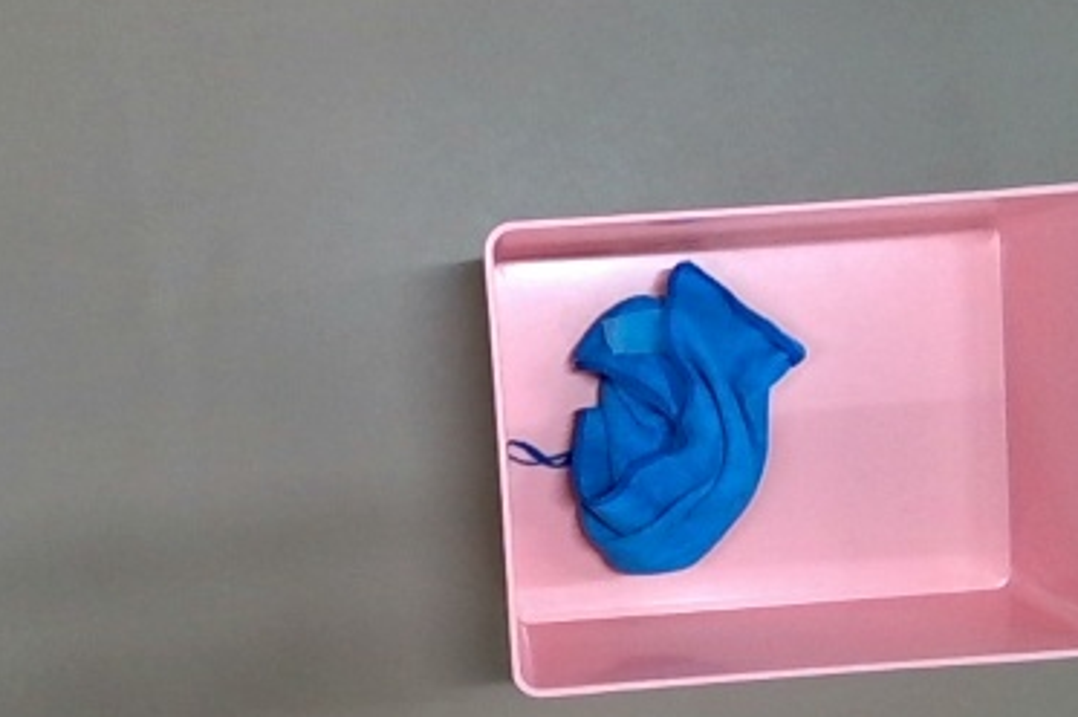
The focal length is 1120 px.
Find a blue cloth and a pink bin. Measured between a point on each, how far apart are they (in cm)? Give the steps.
Blue cloth: at (671, 443), depth ≈ 63.5 cm
Pink bin: at (934, 518), depth ≈ 66.5 cm
Gap across the image ≈ 17.1 cm
Depth gap = 66.5 - 63.5 = 3.0 cm
Distance = √(gap across the image² + depth gap²) = √(17.1² + 3.0²) = 17.4 cm
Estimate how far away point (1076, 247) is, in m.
0.58
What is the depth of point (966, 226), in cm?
64.6
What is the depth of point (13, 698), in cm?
67.6
